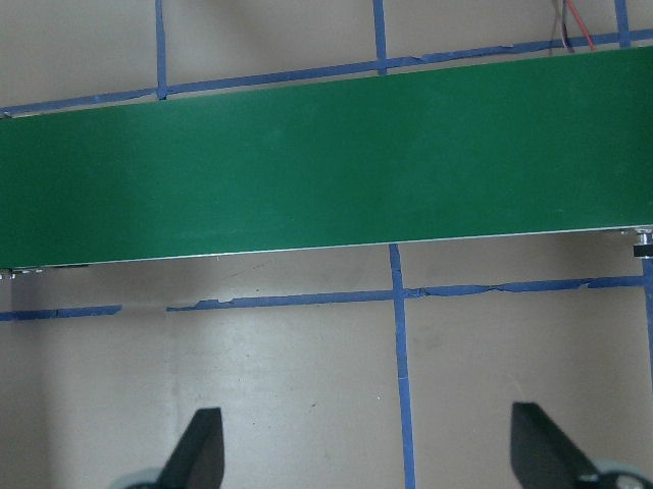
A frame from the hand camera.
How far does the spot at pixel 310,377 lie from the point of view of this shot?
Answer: ~0.492 m
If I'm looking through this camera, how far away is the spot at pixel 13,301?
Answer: ~0.537 m
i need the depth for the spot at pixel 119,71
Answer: ~0.529 m
